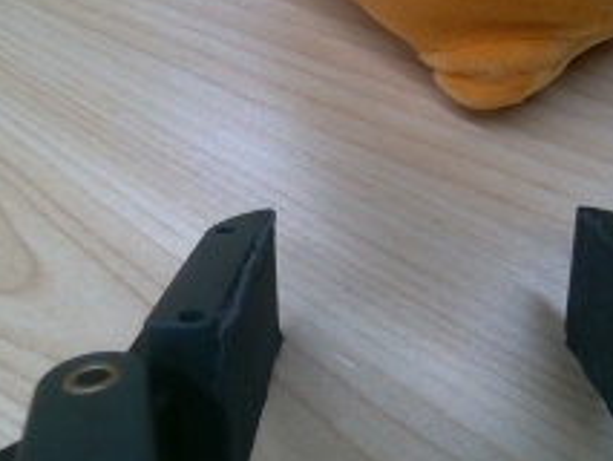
[request] What distance is the spot at pixel (35,355) from the camera at?
[reply] 12cm
[request] Which sits further from the lens, the spot at pixel (568,433) or the spot at pixel (7,185)?
[reply] the spot at pixel (7,185)
[request] depth of the spot at pixel (30,162)
[reply] 14cm
[request] what is distance of the spot at pixel (438,159) to the camera
[reply] 13cm
[request] Let me know the depth of the spot at pixel (436,229).
[reply] 12cm
